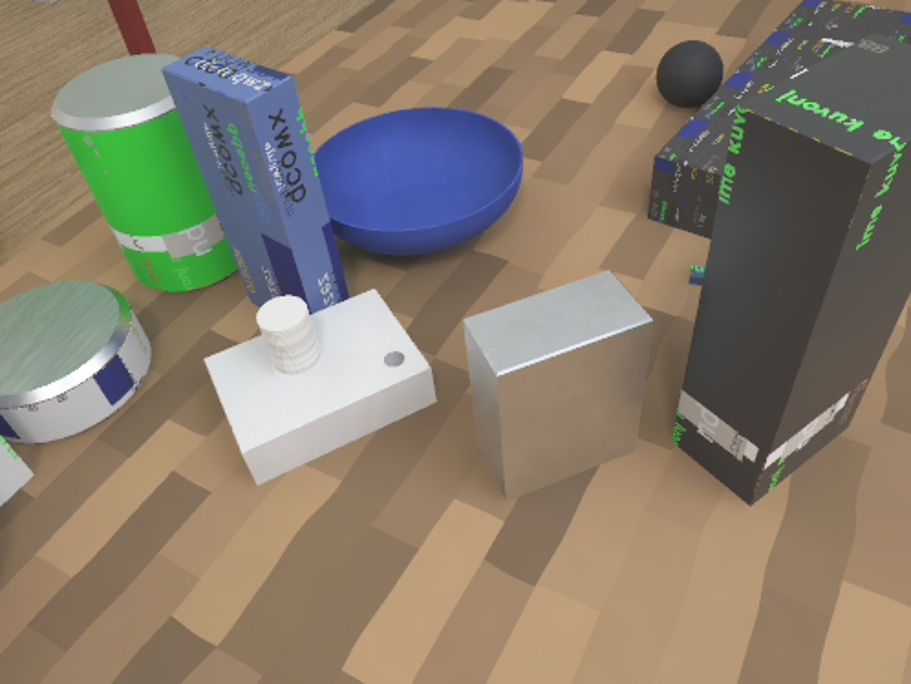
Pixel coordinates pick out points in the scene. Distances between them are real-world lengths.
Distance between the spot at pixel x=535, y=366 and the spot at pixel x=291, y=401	12 cm
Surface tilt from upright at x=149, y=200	0°
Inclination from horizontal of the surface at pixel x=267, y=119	90°
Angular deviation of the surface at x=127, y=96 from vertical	90°
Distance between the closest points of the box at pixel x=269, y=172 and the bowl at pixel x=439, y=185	2 cm
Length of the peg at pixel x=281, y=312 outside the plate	3 cm
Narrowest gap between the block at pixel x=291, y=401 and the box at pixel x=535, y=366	3 cm
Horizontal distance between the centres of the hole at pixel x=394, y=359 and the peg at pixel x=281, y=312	5 cm
